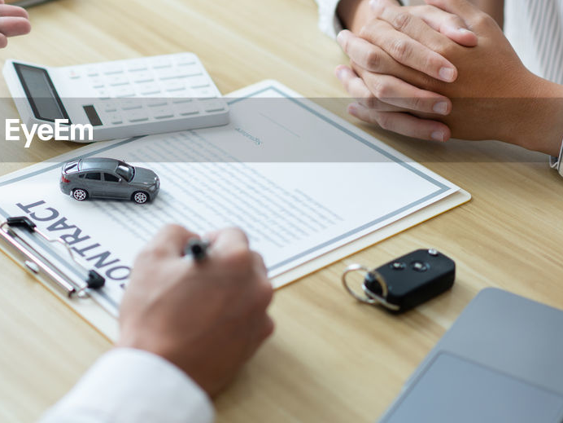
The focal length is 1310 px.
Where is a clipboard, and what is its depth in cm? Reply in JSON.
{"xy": [77, 274], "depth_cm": 71.5}
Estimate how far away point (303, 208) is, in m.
0.772
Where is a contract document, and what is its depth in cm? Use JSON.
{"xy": [225, 185], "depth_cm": 78.7}
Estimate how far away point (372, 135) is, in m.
0.854
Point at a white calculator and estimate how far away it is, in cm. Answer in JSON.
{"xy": [118, 94], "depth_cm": 85.8}
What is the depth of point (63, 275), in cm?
71.5
